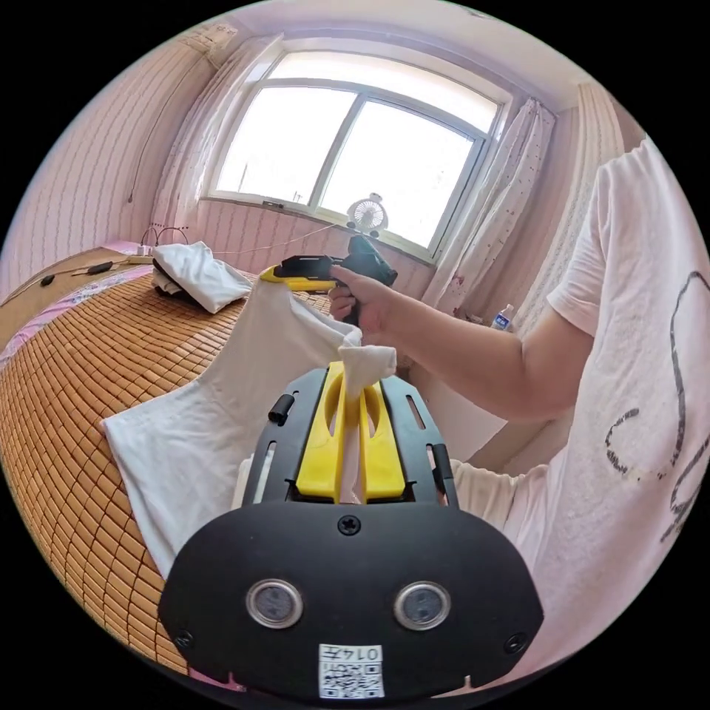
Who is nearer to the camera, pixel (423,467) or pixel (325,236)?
pixel (423,467)
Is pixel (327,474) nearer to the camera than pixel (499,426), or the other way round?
pixel (327,474)
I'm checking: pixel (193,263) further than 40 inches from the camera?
no
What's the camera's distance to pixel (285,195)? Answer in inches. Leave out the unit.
50.2
